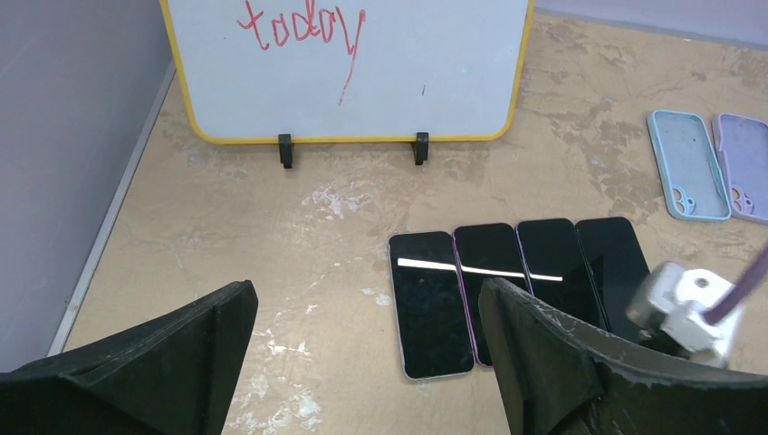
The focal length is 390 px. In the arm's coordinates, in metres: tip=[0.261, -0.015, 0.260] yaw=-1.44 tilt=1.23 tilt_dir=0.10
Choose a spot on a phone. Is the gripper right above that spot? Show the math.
Phone: at (433, 328)
Going straight down, the gripper lands at: (359, 346)
Error right in the picture ≈ 0.072 m
Error up in the picture ≈ 0.017 m
Picture right, in the arm's axes = (cos(yaw), sin(yaw)) = (cos(-1.44), sin(-1.44)) = (0.130, -0.991)
Picture up, in the arm's axes = (-sin(yaw), cos(yaw)) = (0.991, 0.130)
Move = error right * picture right + error up * picture up = 0.072 * (0.130, -0.991) + 0.017 * (0.991, 0.130) = (0.026, -0.069) m
Goal = tip + move = (0.261, -0.015) + (0.026, -0.069) = (0.287, -0.084) m
Distance to move = sqrt(0.026^2 + (-0.069)^2) = 0.074 m
Lined up (within 0.02 m)? 0.074 >= 0.02, so no
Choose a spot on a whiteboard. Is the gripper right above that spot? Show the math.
Whiteboard: at (321, 70)
Going straight down, the gripper lands at: (359, 346)
Error right in the picture ≈ -0.048 m
Error up in the picture ≈ 0.254 m
Picture right, in the arm's axes = (cos(yaw), sin(yaw)) = (cos(-1.44), sin(-1.44)) = (0.130, -0.991)
Picture up, in the arm's axes = (-sin(yaw), cos(yaw)) = (0.991, 0.130)
Move = error right * picture right + error up * picture up = -0.048 * (0.130, -0.991) + 0.254 * (0.991, 0.130) = (0.245, 0.081) m
Goal = tip + move = (0.261, -0.015) + (0.245, 0.081) = (0.506, 0.066) m
Distance to move = sqrt(0.245^2 + 0.081^2) = 0.258 m
Lined up (within 0.02 m)? 0.258 >= 0.02, so no
